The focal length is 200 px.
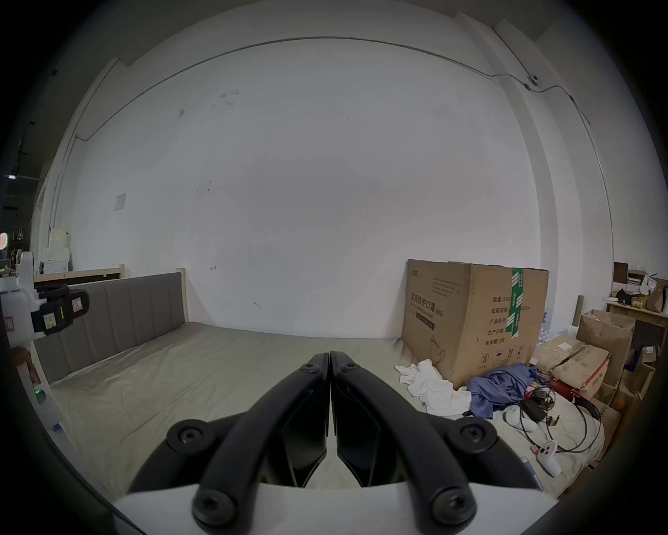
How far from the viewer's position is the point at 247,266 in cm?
116.0

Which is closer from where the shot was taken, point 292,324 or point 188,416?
point 188,416

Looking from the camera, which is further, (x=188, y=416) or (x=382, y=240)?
(x=382, y=240)

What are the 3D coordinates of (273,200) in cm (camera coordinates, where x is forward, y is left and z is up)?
(113.6, 37.1, 41.3)

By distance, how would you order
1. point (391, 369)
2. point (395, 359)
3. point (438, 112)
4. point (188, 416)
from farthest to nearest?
1. point (438, 112)
2. point (395, 359)
3. point (391, 369)
4. point (188, 416)

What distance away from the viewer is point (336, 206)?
1.137 meters

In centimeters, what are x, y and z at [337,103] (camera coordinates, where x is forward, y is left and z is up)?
(109.2, -2.3, 116.9)

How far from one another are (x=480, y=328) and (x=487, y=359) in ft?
0.521

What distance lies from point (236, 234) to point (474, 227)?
5.214 ft

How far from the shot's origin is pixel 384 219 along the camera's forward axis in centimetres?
113.9

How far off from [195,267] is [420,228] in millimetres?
1515

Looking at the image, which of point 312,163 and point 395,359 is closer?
point 395,359

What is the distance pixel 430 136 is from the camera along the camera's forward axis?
1.094 meters

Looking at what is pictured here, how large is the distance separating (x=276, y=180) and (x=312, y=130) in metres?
0.427

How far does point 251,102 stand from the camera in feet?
3.568

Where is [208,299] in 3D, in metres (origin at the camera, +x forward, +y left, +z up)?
(1.173, 0.860, -0.211)

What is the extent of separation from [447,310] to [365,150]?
3.419 ft

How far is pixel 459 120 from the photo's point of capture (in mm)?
1072

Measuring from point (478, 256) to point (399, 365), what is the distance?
935mm

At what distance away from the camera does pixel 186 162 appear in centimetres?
111.5

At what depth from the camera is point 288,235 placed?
114.7 centimetres

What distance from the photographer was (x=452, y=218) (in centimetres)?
112.9

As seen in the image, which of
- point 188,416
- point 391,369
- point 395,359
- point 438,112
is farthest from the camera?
point 438,112
